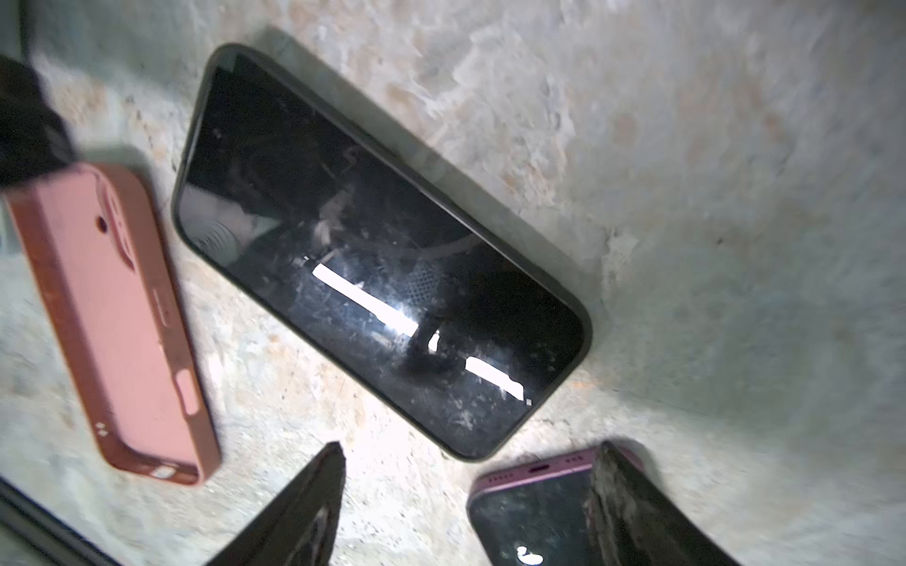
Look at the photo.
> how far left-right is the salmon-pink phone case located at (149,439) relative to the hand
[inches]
Left: 6.8 inches
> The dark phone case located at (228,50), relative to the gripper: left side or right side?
Left
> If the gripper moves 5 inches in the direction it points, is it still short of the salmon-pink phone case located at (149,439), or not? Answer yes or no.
No
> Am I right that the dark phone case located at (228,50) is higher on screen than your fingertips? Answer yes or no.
Yes
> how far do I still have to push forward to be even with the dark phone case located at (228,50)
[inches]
2.3 inches
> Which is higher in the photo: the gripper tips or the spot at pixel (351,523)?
The gripper tips
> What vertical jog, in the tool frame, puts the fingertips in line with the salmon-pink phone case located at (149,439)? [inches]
Down: 2.6 inches
